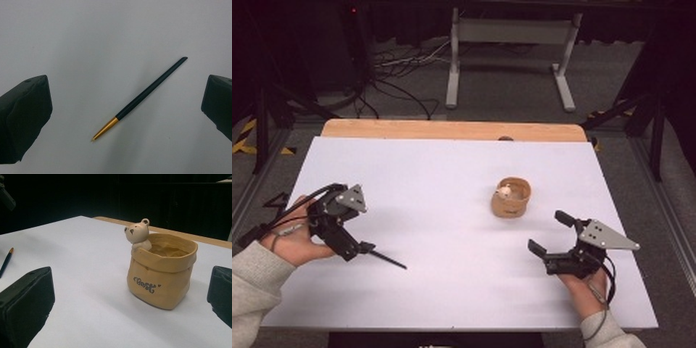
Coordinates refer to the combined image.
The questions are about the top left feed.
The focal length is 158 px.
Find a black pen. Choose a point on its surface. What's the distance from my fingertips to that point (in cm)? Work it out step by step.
Where the fingertips would meet: at (129, 95), depth: about 11.2 cm
Black pen: at (143, 95), depth: about 18.2 cm
Ahead = object depth - fingertip depth = 18.2 - 11.2 = 7.0 cm
Right of the fingertips: about 2.3 cm
Down from the fingertips: about 0.4 cm
Distance = sqrt(ahead^2 + right^2 + down^2) = sqrt(7.0^2 + 2.3^2 + 0.4^2) = 7.4 cm
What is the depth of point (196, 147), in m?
0.17
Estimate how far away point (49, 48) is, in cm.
20.5
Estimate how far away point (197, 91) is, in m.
0.18
